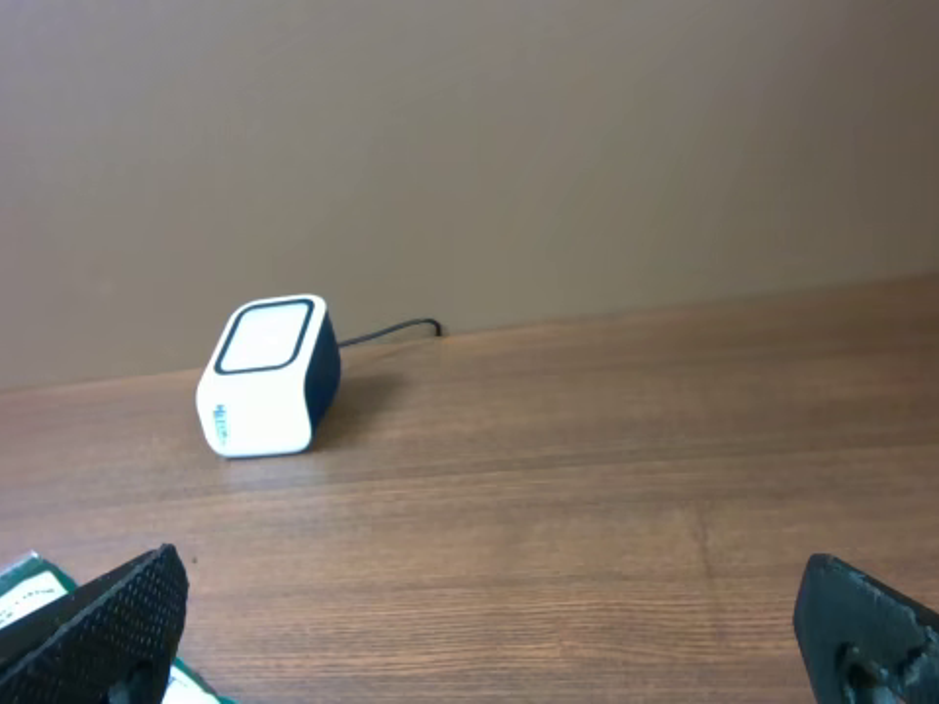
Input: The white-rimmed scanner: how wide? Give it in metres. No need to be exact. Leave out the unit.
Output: 0.11
